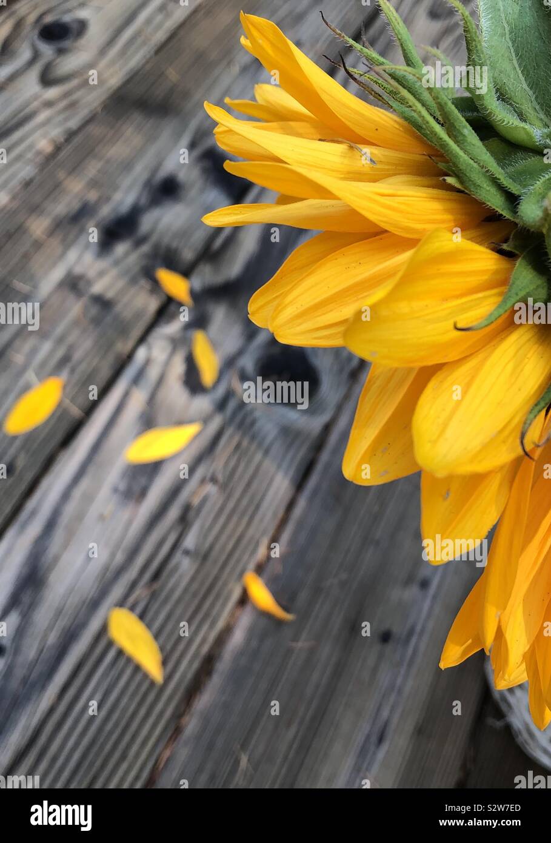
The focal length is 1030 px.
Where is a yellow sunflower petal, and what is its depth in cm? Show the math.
Pixel: (316, 153)
Endpoints: (215, 130), (445, 190)
Span in pixels = sqrt((445 - 215)^2 + (190 - 130)^2) = 238 px
True span: about 7.2 cm
Distance from the camera = focal length * true span / span in pixels = 1030 * 7.2 / 238 = 31.2 cm
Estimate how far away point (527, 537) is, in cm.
30.4
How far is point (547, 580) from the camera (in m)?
0.308
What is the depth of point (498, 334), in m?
0.299
